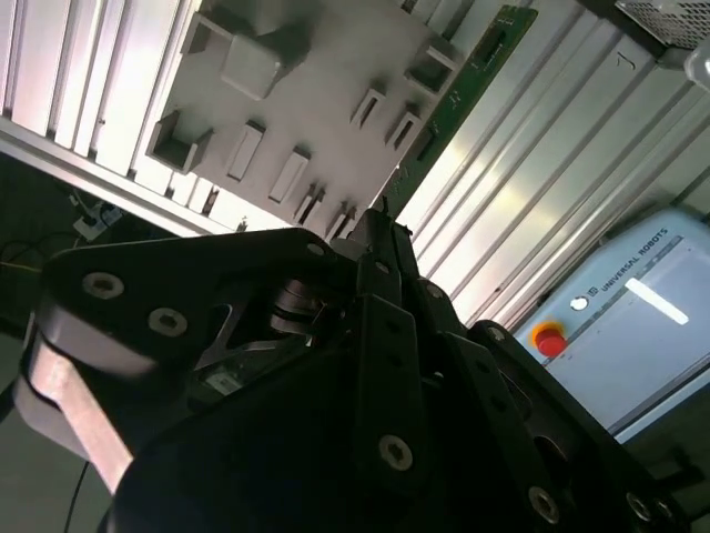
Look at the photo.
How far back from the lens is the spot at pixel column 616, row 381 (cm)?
Around 51 centimeters.

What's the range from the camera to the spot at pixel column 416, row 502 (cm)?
Its depth is about 6 centimeters.

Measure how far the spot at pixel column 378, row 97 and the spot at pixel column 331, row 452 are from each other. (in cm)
The distance is about 33 centimeters.

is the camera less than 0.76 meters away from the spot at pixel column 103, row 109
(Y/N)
Y

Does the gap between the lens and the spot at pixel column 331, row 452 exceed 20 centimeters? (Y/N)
N

